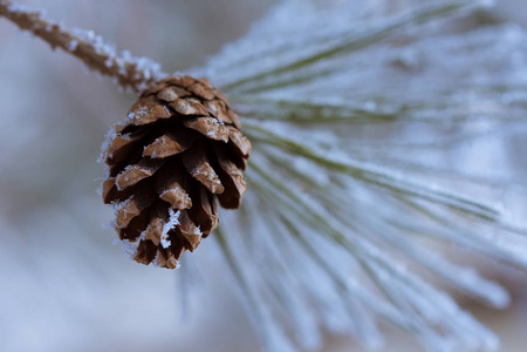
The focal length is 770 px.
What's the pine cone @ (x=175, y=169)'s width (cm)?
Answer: Looks like 3.7 cm.
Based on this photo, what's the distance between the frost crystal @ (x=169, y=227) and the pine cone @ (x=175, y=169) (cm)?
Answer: approx 1.8 cm
